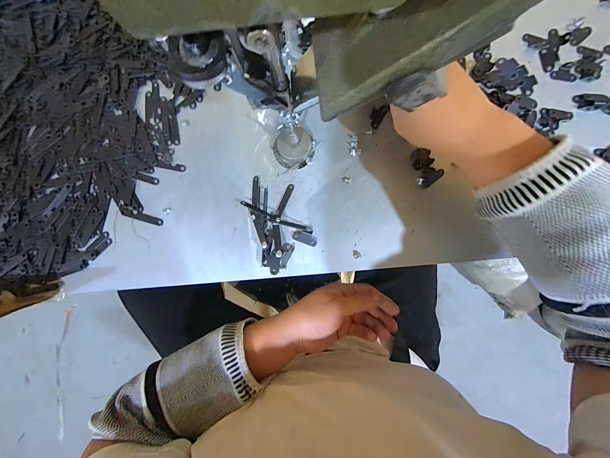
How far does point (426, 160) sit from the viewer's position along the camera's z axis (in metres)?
0.30

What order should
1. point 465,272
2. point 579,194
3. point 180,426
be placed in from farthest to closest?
point 465,272
point 180,426
point 579,194

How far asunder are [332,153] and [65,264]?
1.142 ft

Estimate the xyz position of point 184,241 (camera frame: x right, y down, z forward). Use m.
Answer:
(-0.146, 0.014, 0.325)

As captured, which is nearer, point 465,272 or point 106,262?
point 106,262

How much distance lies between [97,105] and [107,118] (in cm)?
2.0

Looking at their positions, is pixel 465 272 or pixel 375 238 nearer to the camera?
pixel 375 238

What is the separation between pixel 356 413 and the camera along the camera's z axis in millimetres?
249

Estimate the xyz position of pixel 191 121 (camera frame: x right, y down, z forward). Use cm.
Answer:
(-13.9, -13.2, 32.6)

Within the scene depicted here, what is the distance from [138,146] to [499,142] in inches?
14.66

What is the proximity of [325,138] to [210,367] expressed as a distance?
11.25 inches

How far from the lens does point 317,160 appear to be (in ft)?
1.04

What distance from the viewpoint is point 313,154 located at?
0.32m

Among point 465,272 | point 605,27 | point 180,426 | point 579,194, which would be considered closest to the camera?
point 579,194

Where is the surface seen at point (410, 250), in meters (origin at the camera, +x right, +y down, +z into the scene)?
(0.123, 0.025, 0.308)

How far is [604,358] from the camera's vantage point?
19.1 cm

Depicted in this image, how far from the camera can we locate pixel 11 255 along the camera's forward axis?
0.33 metres

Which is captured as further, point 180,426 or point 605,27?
point 605,27

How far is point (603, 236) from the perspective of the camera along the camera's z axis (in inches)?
6.99

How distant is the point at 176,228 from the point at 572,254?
0.37m

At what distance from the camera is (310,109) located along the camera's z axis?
318 mm

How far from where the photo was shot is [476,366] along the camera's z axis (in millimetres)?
1058

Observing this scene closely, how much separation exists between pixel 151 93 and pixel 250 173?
0.16 m
